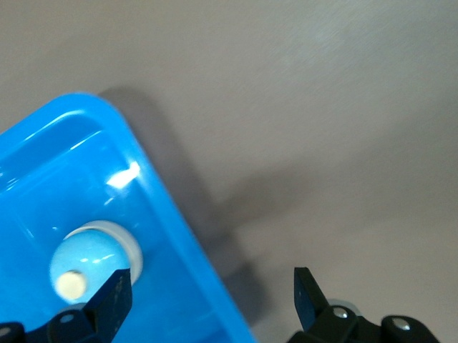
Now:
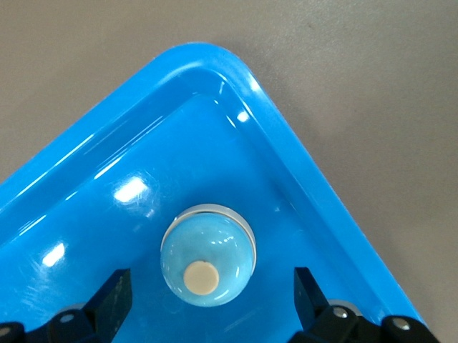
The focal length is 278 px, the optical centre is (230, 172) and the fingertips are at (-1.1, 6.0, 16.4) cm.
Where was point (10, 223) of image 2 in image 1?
out of view
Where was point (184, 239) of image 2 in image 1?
[65, 253]
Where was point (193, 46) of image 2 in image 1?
[77, 96]
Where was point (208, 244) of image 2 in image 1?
[82, 257]
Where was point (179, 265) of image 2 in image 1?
[57, 273]
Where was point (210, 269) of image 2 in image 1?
[80, 277]
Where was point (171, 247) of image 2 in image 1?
[56, 258]
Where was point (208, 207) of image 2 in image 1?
[94, 224]
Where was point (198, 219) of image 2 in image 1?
[80, 236]
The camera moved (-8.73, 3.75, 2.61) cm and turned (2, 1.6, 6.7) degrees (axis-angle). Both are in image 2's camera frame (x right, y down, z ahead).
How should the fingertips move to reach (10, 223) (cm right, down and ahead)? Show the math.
In image 1: out of view, so can't triangulate
Depth by eye ≈ 18.1 cm
Right of the camera ≈ -14.5 cm
Down from the camera ≈ 3.4 cm
Offset = (right, down, depth) - fingertips = (-14.5, 3.4, 18.1) - (-1.1, 6.0, 16.4) = (-13.4, -2.6, 1.7) cm
Is that point where the fingertips would close? no
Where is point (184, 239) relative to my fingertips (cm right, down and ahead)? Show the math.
In image 1: (65, 253)
Lens distortion: small
With the camera's turn undone = (65, 253) rotated by (-2, -1.6, -6.7) degrees = (64, 285)
Shift in x = 64 - 184 = -120 px
Pixels from centre = 64 - 230 = -166 px
Depth = (focal length × move right - pixels from centre × move ahead) / shift = (278 × (-8.73) - (-166) × 2.61) / (-120) = (-2426.94 - (-433.26)) / (-120) = -1993.68 / (-120) = 16.6 cm
Right of the camera = (x - centre x) × depth / focal length = (184 - 230) × 16.6 / 278 = -2.7 cm
Down from the camera = (y - centre y) × depth / focal length = (239 - 172) × 16.6 / 278 = 4.0 cm
Offset = (right, down, depth) - fingertips = (-2.7, 4.0, 16.6) - (-1.1, 6.0, 16.4) = (-1.6, -2.0, 0.2) cm
Is that point where the fingertips would close? no
